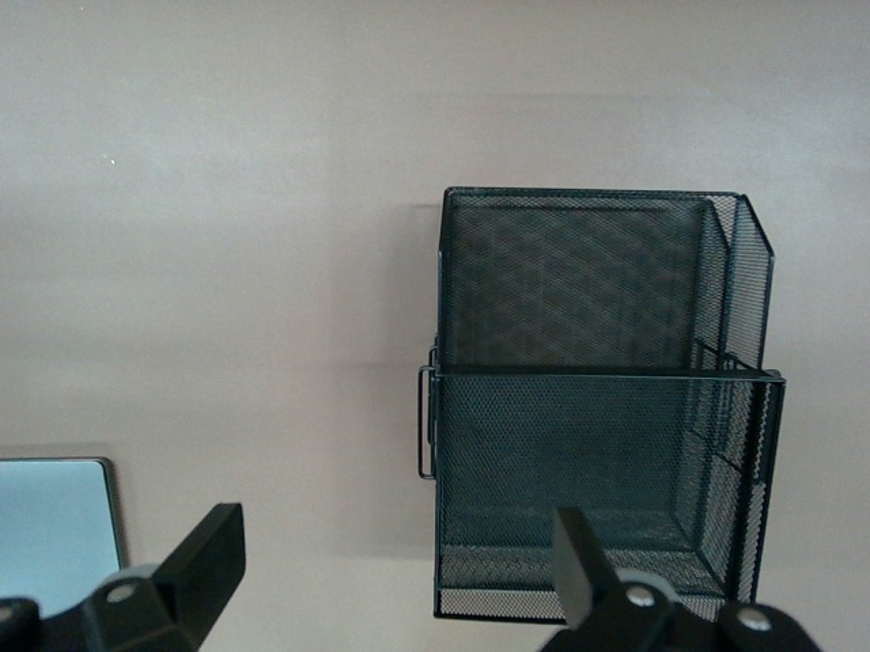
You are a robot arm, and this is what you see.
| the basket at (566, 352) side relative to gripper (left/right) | right |
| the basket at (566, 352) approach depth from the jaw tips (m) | 0.357 |
